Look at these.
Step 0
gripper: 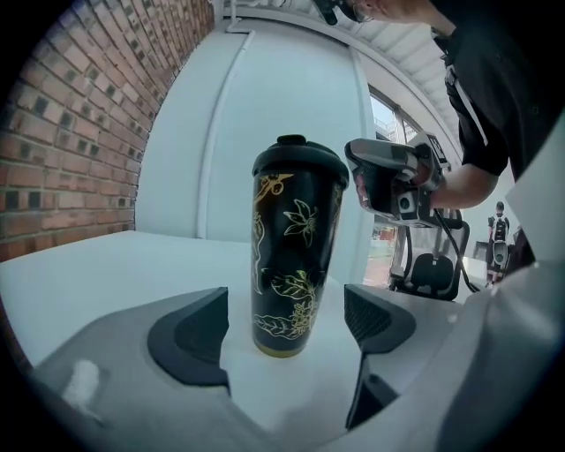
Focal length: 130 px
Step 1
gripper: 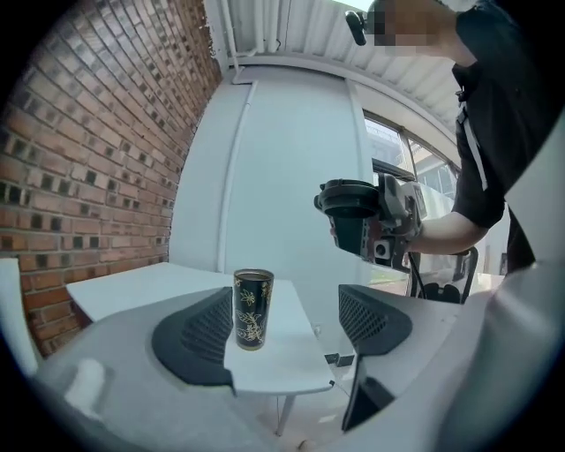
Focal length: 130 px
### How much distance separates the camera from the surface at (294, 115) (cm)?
Close to 85.9 cm.

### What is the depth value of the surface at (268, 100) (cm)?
Depth: 86.1 cm.

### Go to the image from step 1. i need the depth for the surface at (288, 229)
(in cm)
Somewhere near 78.5 cm.

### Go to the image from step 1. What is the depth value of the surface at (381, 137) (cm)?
It's about 123.6 cm away.

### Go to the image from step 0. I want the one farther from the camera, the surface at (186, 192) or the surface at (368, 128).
The surface at (368, 128) is deeper.

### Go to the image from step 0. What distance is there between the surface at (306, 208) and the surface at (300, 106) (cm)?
The distance is about 83.4 cm.

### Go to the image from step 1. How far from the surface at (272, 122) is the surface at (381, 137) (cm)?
Close to 135.7 cm.

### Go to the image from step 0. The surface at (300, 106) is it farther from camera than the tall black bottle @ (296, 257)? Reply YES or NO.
YES

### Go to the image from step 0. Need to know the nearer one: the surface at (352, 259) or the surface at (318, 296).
The surface at (318, 296), it seems.

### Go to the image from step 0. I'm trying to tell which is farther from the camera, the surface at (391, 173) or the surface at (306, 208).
That would be the surface at (391, 173).

